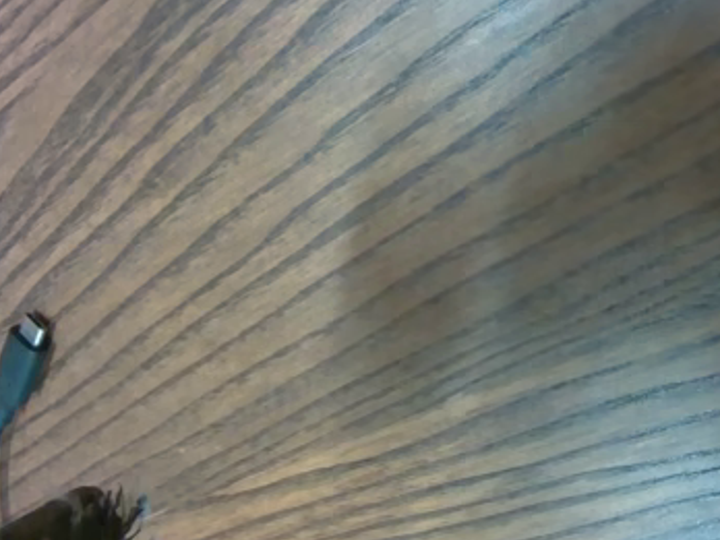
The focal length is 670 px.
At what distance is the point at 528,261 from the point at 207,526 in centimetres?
13.7

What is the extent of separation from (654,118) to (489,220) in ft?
0.132

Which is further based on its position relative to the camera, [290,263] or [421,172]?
[290,263]

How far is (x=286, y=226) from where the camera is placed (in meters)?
0.166

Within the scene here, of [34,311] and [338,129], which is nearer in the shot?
[338,129]

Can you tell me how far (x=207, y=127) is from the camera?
16.5 centimetres

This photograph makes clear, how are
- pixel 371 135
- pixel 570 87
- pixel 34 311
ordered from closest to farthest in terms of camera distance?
pixel 570 87 → pixel 371 135 → pixel 34 311

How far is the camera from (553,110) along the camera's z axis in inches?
5.19

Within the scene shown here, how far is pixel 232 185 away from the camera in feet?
0.552

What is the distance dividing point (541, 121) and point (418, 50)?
2.9cm

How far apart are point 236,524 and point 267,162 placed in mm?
114

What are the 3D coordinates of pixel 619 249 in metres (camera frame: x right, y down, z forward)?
(0.055, -0.004, 0.136)

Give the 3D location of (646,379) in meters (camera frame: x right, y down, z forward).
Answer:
(0.065, 0.025, 0.143)

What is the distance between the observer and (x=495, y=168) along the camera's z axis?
14.1 centimetres

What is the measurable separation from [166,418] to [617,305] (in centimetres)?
13.4

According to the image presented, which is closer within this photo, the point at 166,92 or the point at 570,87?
the point at 570,87

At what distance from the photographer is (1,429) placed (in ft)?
0.766

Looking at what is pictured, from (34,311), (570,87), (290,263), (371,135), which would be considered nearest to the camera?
(570,87)

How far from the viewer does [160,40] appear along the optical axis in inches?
6.40

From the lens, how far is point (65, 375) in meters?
0.215

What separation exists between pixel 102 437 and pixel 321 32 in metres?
0.144

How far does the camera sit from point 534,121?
5.28 inches

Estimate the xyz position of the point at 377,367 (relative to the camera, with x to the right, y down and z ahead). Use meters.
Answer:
(0.005, 0.024, 0.170)
